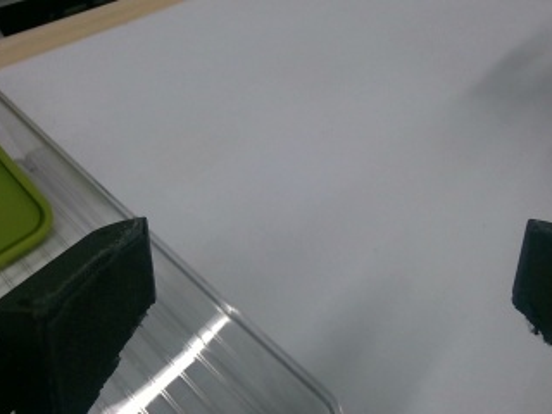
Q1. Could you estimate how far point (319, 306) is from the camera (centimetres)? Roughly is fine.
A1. The camera is separated from point (319, 306) by 19cm.

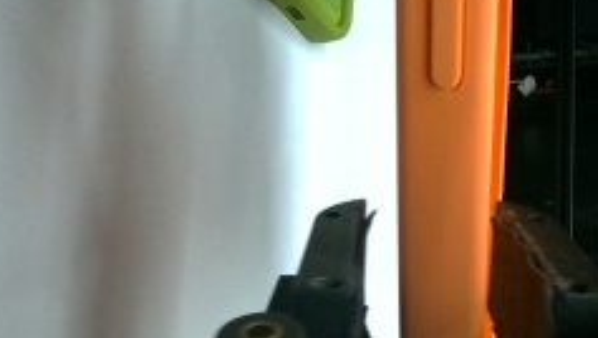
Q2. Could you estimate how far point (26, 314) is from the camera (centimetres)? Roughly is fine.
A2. The camera is separated from point (26, 314) by 12cm.

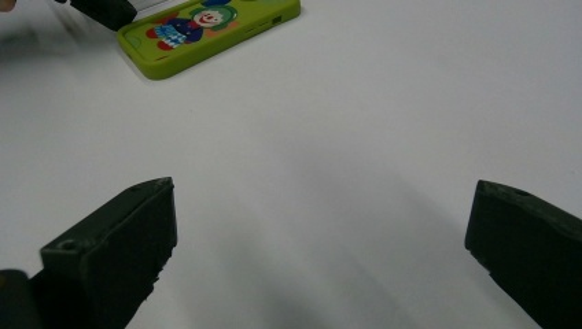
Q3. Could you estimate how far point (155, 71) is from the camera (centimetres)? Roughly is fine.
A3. The camera is separated from point (155, 71) by 22cm.

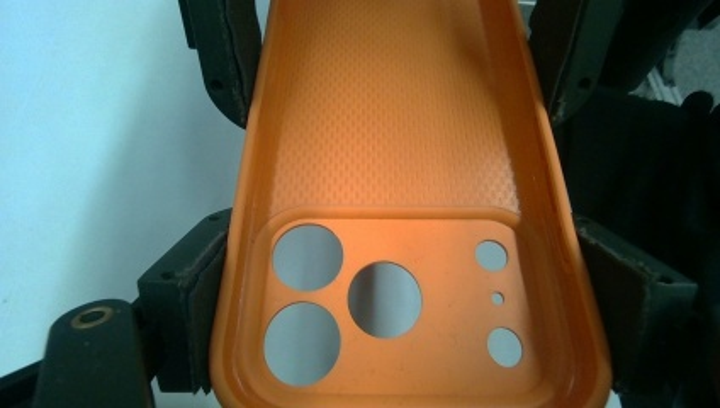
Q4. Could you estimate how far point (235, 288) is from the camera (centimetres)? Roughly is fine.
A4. The camera is separated from point (235, 288) by 7cm.

